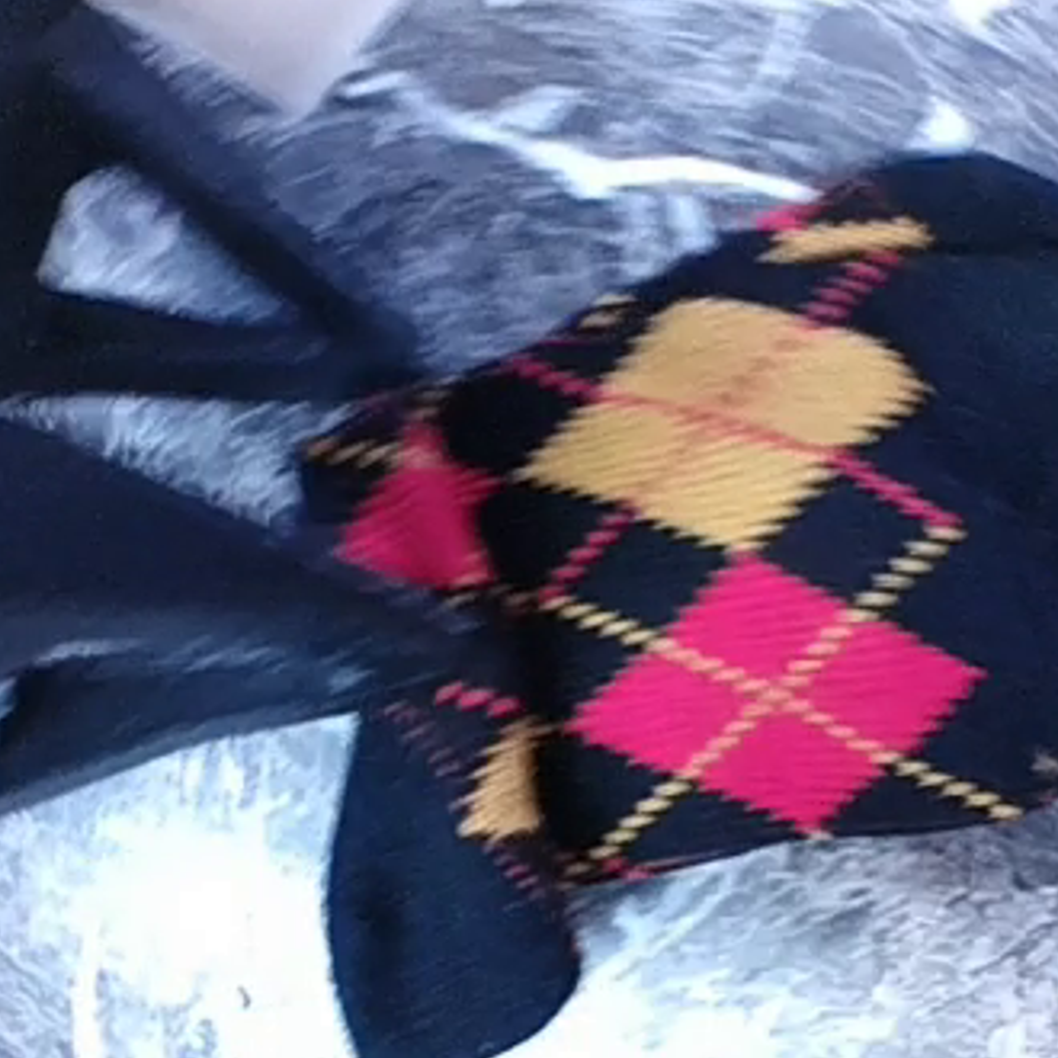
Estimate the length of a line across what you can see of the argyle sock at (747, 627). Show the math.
True span ≈ 8.3 cm
Edge pixels: (601, 303), (842, 835)
Span in the image = √((842 - 601)² + (835 - 303)²) = 584 px
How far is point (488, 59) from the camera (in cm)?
16.9
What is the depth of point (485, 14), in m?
0.17
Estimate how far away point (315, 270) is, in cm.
14.4
